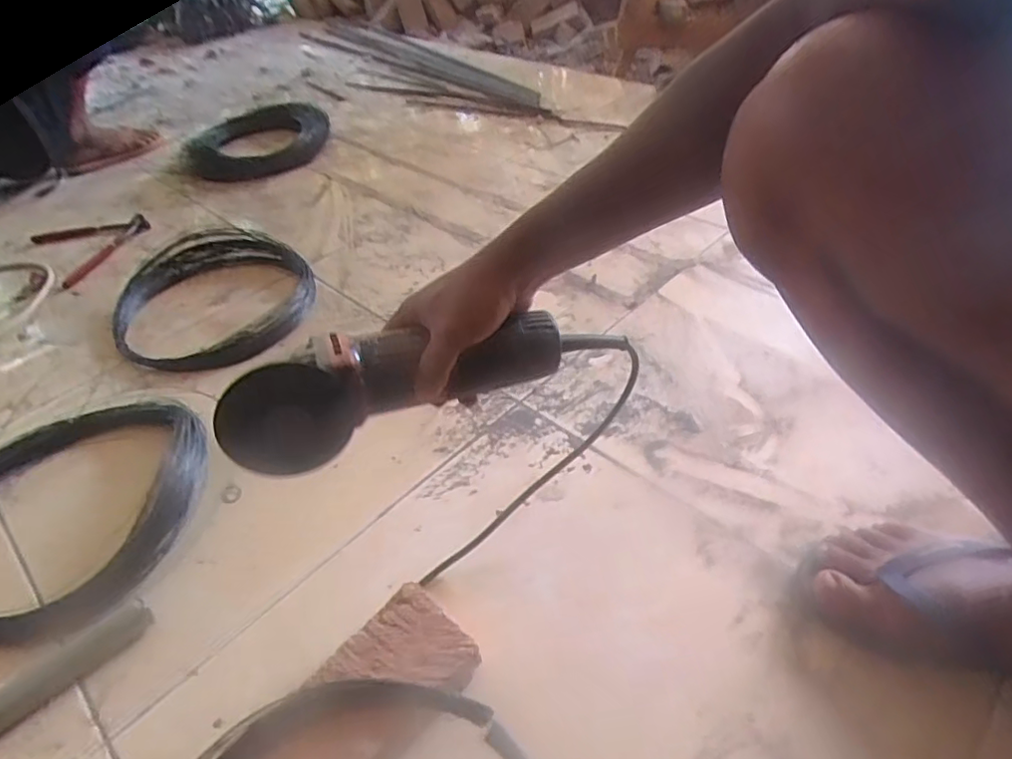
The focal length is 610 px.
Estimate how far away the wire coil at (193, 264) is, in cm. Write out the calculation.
Edges: (111, 322), (315, 281)
Real span parallel to the image plane ≈ 28.5 cm
Apparent span = sqrt((315 - 111)^2 + (322 - 281)^2) = 208 px
Depth = focal length * real span / apparent span = 610 * 28.5 / 208 = 83.6 cm
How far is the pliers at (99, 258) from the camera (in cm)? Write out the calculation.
Edges: (61, 284), (150, 226)
Real span parallel to the image plane ≈ 17.6 cm
Apparent span = sqrt((150 - 61)^2 + (284 - 226)^2) = 106 px
Depth = focal length * real span / apparent span = 610 * 17.6 / 106 = 101.3 cm
